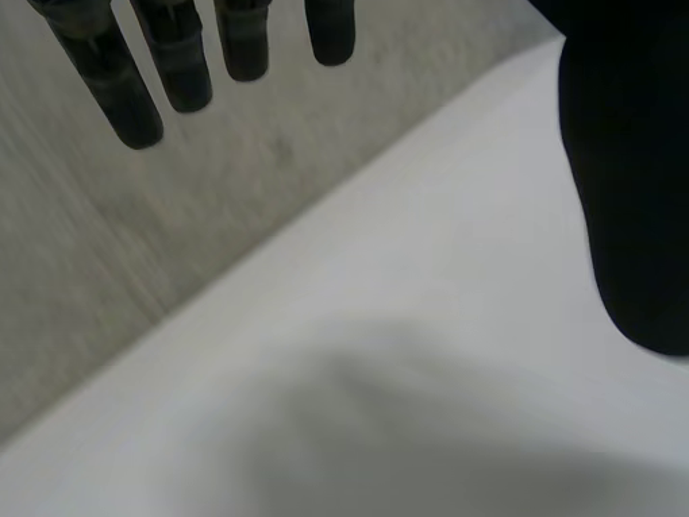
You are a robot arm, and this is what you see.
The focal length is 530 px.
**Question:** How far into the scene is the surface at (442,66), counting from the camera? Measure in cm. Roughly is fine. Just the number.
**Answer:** 76

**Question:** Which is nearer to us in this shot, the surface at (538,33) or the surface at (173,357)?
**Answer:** surface at (173,357)

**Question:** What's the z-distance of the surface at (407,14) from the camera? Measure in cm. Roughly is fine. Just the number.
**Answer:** 72

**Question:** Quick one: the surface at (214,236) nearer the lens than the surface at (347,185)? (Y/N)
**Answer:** Y

